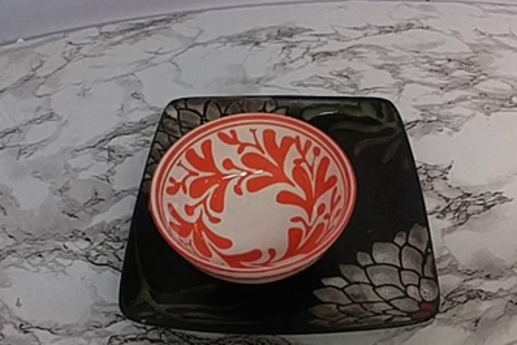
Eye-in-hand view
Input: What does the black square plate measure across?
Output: About 19.4 cm.
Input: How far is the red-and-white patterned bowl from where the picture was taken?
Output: About 29.0 cm.
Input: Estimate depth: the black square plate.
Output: About 26.8 cm.
